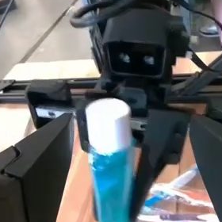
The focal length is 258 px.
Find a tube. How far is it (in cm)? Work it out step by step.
Pixel: (109, 162)
Edge pixels: (89, 163), (134, 160)
Size in pixels = sqrt((134 - 89)^2 + (163 - 160)^2) = 45 px
Actual size: about 2.5 cm
Distance = focal length * actual size / size in pixels = 258 * 2.5 / 45 = 14.3 cm
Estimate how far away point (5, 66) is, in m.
2.715
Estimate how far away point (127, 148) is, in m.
0.134
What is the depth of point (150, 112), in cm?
18.6
